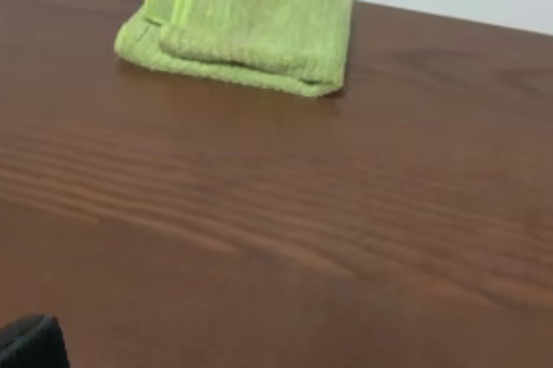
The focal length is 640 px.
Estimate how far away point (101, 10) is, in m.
0.55
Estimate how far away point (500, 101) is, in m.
0.49
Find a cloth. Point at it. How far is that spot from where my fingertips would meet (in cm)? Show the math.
Where the fingertips would meet: pixel (348, 354), depth ≈ 9.5 cm
Cloth: pixel (246, 28), depth ≈ 48.3 cm
Forward = object depth - fingertip depth = 48.3 - 9.5 = 38.8 cm
Right of the fingertips ≈ -8.0 cm
Down from the fingertips ≈ -10.9 cm
Distance = √(forward² + right² + down²) = √(38.8² + (-8.0)² + (-10.9)²) = 41.1 cm
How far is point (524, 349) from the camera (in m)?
0.30
